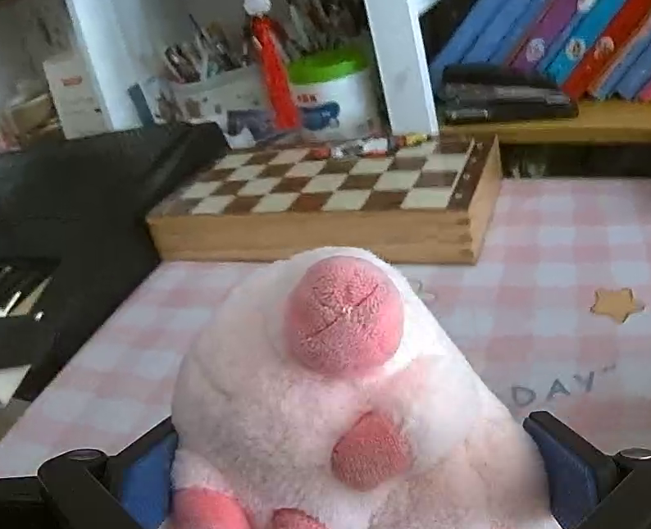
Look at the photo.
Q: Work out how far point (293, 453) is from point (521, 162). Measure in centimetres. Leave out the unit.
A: 50.6
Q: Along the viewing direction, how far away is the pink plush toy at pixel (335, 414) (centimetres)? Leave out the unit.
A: 9.9
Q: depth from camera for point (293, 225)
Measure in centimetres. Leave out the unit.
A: 46.7
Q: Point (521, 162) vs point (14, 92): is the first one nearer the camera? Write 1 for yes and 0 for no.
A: 1
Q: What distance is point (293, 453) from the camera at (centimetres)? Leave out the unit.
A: 9.9
